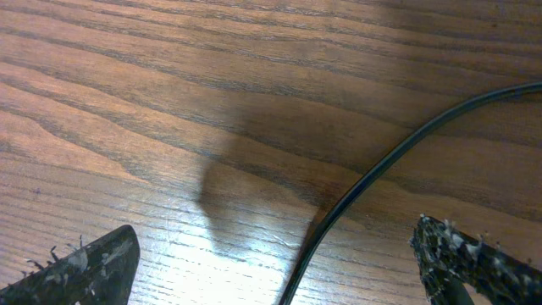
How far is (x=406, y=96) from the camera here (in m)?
0.120

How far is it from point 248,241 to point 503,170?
0.114 m

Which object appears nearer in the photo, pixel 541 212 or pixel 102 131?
pixel 541 212

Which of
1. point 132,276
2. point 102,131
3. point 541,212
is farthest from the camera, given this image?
point 102,131

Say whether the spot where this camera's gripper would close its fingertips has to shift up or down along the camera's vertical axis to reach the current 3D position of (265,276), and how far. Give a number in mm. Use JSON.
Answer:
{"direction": "down", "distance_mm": 23}

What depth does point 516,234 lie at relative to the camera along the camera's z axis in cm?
11.4

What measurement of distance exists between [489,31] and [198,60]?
12.9cm

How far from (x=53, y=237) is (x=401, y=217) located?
0.563 feet

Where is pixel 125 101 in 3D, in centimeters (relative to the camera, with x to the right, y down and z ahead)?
(-7.1, -2.5, 13.6)

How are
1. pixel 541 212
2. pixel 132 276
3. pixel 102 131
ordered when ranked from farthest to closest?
1. pixel 102 131
2. pixel 541 212
3. pixel 132 276

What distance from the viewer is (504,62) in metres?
0.115

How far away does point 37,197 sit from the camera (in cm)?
14.2

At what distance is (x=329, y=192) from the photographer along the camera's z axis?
0.405ft

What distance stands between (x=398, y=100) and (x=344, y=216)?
0.056 metres

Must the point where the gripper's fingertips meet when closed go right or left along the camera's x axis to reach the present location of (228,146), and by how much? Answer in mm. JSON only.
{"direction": "left", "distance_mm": 19}

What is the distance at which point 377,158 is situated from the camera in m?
0.121

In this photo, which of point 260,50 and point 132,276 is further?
point 260,50

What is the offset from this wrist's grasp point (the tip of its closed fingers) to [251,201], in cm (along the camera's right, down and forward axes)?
(-0.8, -1.2, 3.3)

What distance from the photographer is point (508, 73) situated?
11.5 cm

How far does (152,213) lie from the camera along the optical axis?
0.440 ft

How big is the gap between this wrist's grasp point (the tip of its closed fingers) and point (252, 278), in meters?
0.041

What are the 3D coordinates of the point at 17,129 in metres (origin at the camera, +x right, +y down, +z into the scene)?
(-0.133, -0.012, 0.144)

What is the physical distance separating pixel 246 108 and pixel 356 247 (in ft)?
0.263

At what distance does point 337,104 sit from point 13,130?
0.168 meters

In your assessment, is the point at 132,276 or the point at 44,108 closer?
the point at 132,276

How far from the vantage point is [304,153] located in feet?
0.410

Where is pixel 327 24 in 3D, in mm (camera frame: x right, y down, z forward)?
(27, -58, 124)
